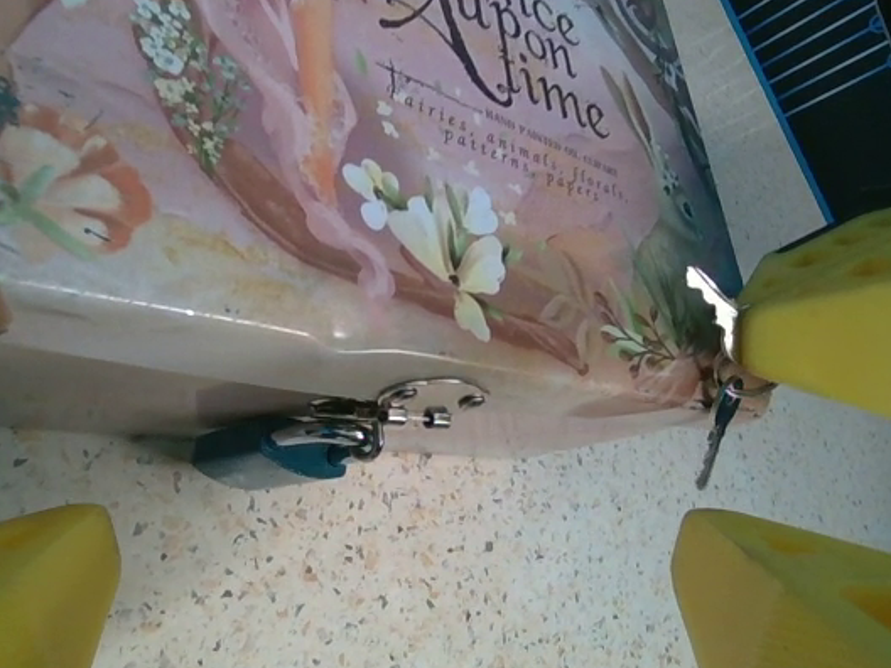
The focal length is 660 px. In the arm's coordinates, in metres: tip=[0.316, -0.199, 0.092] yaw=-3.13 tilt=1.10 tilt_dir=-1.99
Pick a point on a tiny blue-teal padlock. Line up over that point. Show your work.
Tiny blue-teal padlock: at (262, 456)
Where the gripper would land: (174, 574)
Offset right in the picture ≈ -0.002 m
Offset up in the picture ≈ 0.020 m
Picture right, in the arm's axes = (cos(yaw), sin(yaw)) = (cos(-3.13), sin(-3.13)) = (-1.000, -0.012)
Picture up, in the arm's axes = (-sin(yaw), cos(yaw)) = (0.012, -1.000)
Move = offset right × picture right + offset up × picture up = -0.002 × (-1.000, -0.012) + 0.020 × (0.012, -1.000) = (0.002, -0.020) m
New position = tip + move = (0.316, -0.199) + (0.002, -0.020) = (0.318, -0.219) m
Distance to move = √(0.002² + (-0.020)²) = 0.02010 m
Already lined up (within 0.02 m)? 0.02010 ≥ 0.02, so no
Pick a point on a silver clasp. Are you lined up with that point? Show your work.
Silver clasp: at (382, 402)
Where the gripper would land: (174, 574)
Offset right in the picture ≈ 0.006 m
Offset up in the picture ≈ 0.026 m
Picture right, in the arm's axes = (cos(yaw), sin(yaw)) = (cos(-3.13), sin(-3.13)) = (-1.000, -0.012)
Picture up, in the arm's axes = (-sin(yaw), cos(yaw)) = (0.012, -1.000)
Move = offset right × picture right + offset up × picture up = 0.006 × (-1.000, -0.012) + 0.026 × (0.012, -1.000) = (-0.006, -0.026) m
New position = tip + move = (0.316, -0.199) + (-0.006, -0.026) = (0.310, -0.225) m
Distance to move = √((-0.006)² + (-0.026)²) = 0.027 m
Lined up (within 0.02 m)? 0.027 ≥ 0.02, so no
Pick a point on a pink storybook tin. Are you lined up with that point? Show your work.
Pink storybook tin: at (351, 150)
Where the gripper would land: (174, 574)
Offset right in the picture ≈ -0.014 m (measured parallel to the ground, though from here the point appears right of the landing spot)
Offset up in the picture ≈ 0.060 m
Picture right, in the arm's axes = (cos(yaw), sin(yaw)) = (cos(-3.13), sin(-3.13)) = (-1.000, -0.012)
Picture up, in the arm's axes = (-sin(yaw), cos(yaw)) = (0.012, -1.000)
Move = offset right × picture right + offset up × picture up = -0.014 × (-1.000, -0.012) + 0.060 × (0.012, -1.000) = (0.015, -0.060) m
New position = tip + move = (0.316, -0.199) + (0.015, -0.060) = (0.331, -0.259) m
Distance to move = √(0.015² + (-0.060)²) = 0.062 m
Lined up (within 0.02 m)? 0.062 ≥ 0.02, so no
